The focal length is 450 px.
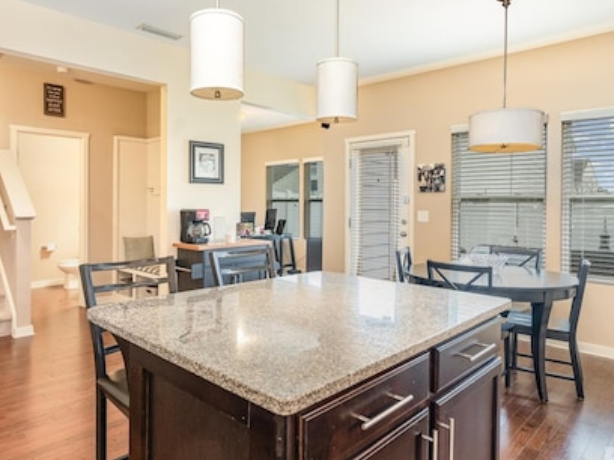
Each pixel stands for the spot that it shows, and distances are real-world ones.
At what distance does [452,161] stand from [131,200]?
4.04 meters

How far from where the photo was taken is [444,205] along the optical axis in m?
4.81

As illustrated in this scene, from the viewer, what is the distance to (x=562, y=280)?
3174 millimetres

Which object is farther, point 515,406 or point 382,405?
point 515,406

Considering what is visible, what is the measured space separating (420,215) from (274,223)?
269 cm

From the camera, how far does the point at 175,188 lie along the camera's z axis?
14.2ft

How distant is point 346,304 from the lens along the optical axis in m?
1.79

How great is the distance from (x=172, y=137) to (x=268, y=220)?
2.99m

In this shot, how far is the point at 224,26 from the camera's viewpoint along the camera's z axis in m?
1.59

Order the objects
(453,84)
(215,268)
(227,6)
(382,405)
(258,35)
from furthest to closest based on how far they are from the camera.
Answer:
1. (453,84)
2. (258,35)
3. (227,6)
4. (215,268)
5. (382,405)

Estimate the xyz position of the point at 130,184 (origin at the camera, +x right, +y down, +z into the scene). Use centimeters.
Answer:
(-238, -62, 593)

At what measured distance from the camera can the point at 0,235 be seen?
4.48 meters

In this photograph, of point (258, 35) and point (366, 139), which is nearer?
point (258, 35)

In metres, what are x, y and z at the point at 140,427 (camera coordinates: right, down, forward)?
(-0.51, 0.60, 1.38)

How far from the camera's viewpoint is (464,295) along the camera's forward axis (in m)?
2.01

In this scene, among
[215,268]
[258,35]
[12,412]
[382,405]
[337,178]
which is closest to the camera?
[382,405]

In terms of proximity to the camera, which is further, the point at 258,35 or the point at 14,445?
the point at 258,35

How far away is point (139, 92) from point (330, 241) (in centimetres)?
333

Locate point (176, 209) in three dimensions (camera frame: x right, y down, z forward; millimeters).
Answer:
(-1275, -201, 4348)

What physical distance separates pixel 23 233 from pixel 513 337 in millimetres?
4274

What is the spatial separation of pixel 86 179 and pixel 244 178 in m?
3.79

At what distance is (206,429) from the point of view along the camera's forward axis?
114 cm

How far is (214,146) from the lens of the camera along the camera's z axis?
4630mm
